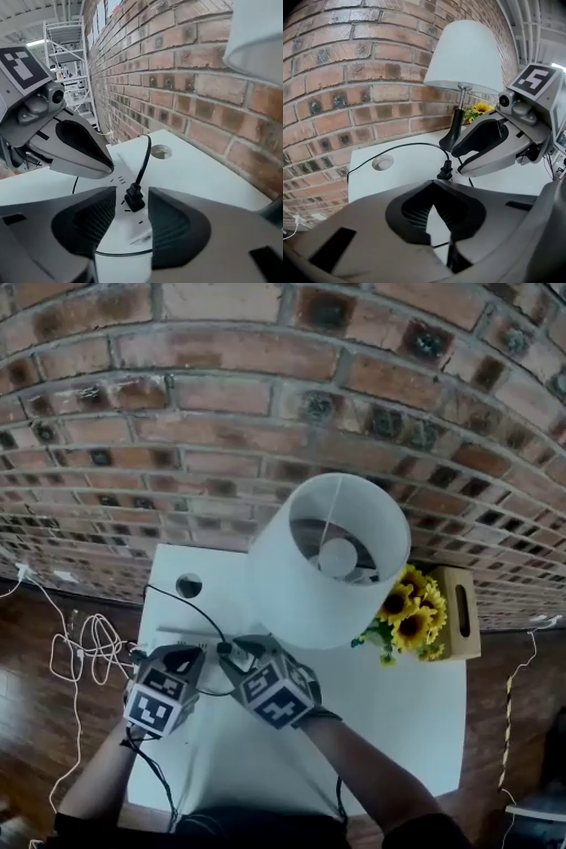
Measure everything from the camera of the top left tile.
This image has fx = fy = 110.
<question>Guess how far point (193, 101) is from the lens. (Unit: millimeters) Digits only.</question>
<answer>243</answer>
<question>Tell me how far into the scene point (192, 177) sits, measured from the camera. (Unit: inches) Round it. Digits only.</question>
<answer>8</answer>
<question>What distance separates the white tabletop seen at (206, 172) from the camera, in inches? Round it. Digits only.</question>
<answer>8</answer>
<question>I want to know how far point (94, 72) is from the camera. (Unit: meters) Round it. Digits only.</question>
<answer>1.08</answer>
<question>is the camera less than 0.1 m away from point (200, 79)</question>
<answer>no</answer>
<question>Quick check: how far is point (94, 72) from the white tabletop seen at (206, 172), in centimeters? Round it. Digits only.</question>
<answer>144</answer>
